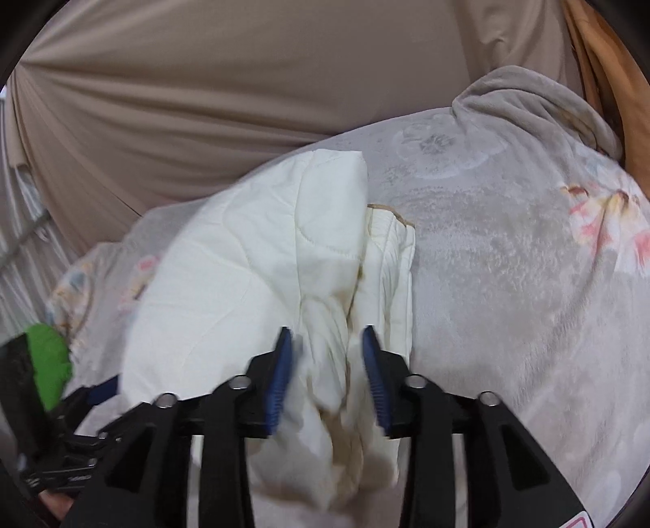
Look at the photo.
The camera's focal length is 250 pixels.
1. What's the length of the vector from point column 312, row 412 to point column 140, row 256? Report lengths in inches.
About 29.0 inches.
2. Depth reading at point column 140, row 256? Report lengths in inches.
About 23.2 inches.
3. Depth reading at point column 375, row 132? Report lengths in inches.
About 16.7 inches.
